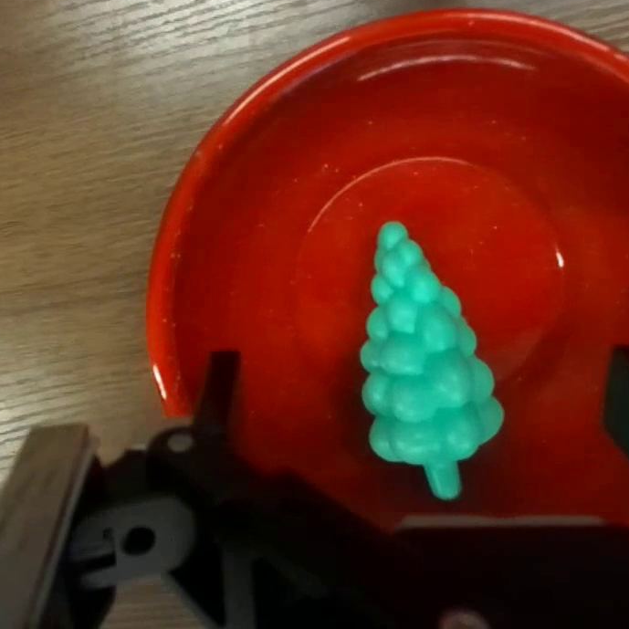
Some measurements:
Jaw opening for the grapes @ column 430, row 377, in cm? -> I'd say 3.7 cm.
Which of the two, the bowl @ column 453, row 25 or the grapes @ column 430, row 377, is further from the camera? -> The grapes.
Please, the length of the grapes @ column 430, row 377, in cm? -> About 9.3 cm, I think.
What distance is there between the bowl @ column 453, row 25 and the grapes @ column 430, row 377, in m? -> Best guess: 0.103 m.
